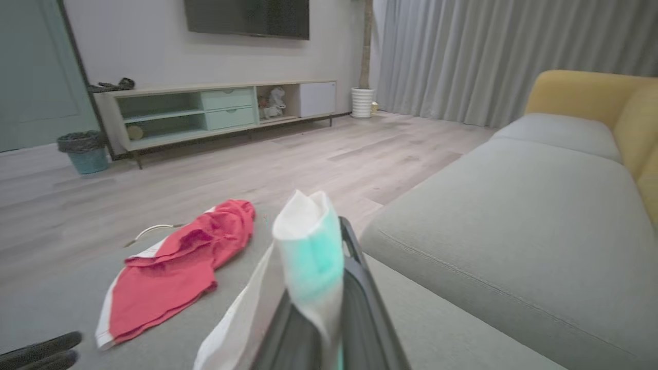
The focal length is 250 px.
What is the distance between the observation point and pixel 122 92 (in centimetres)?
153.1

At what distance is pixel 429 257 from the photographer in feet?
1.611

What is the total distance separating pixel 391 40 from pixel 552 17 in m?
1.822

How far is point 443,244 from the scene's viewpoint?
0.497m

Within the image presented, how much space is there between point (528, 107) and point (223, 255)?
2.738m

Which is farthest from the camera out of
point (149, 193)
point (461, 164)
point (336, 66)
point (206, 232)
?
point (336, 66)

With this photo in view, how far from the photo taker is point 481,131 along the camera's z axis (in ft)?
9.509

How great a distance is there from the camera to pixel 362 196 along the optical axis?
56.48 inches

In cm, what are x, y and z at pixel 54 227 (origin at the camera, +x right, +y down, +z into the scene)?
(-129.6, 10.3, 113.5)

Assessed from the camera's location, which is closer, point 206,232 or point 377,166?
point 206,232

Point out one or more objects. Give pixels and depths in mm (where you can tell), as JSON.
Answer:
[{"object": "white cloth", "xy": [303, 241]}, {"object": "shorts", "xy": [179, 267], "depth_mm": 370}]

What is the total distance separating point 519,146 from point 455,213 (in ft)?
2.510

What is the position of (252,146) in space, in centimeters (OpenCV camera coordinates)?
(-69.3, -53.2, 226.5)

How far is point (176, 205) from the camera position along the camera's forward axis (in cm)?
132.7

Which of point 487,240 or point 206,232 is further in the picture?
point 487,240

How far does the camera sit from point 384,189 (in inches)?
59.38

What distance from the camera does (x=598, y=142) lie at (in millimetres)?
1223

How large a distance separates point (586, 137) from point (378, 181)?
111.7cm
